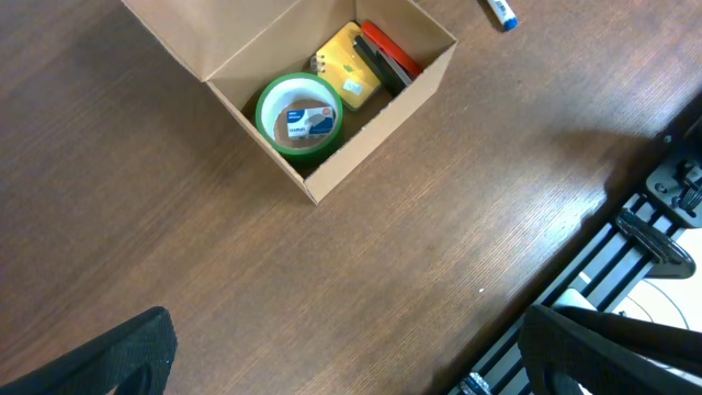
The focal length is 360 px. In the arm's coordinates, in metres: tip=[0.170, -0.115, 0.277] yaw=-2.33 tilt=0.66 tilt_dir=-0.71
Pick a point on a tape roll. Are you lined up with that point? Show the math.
Tape roll: at (298, 87)
Going straight down, the gripper lands at: (360, 283)
Gap right in the image ≈ -0.067 m
Gap up in the image ≈ 0.208 m
Image right, in the arm's axes = (cos(yaw), sin(yaw)) = (cos(-2.33), sin(-2.33)) = (-0.688, -0.725)
Image up, in the arm's axes = (-sin(yaw), cos(yaw)) = (0.725, -0.688)
Move = gap right * image right + gap up * image up = -0.067 * (-0.688, -0.725) + 0.208 * (0.725, -0.688) = (0.197, -0.095) m
Goal = tip + move = (0.170, -0.115) + (0.197, -0.095) = (0.367, -0.210) m
Distance to move = sqrt(0.197^2 + (-0.095)^2) = 0.219 m
Lined up (within 0.02 m)? 0.219 >= 0.02, so no
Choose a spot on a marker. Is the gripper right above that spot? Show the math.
Marker: at (508, 23)
Going straight down, the gripper lands at: (360, 283)
Gap right in the image ≈ 0.173 m
Gap up in the image ≈ 0.302 m
Image right, in the arm's axes = (cos(yaw), sin(yaw)) = (cos(-2.33), sin(-2.33)) = (-0.688, -0.725)
Image up, in the arm's axes = (-sin(yaw), cos(yaw)) = (0.725, -0.688)
Move = gap right * image right + gap up * image up = 0.173 * (-0.688, -0.725) + 0.302 * (0.725, -0.688) = (0.100, -0.333) m
Goal = tip + move = (0.170, -0.115) + (0.100, -0.333) = (0.270, -0.448) m
Distance to move = sqrt(0.100^2 + (-0.333)^2) = 0.348 m
Lined up (within 0.02 m)? 0.348 >= 0.02, so no
